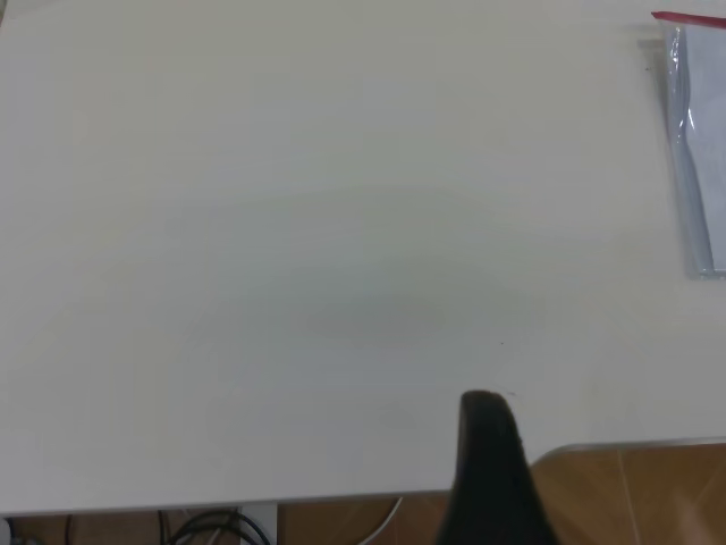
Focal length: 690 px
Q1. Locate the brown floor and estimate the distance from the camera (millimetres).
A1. (647, 489), 1247 mm

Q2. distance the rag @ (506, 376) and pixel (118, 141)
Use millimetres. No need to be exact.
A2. The camera can't see the rag from here.

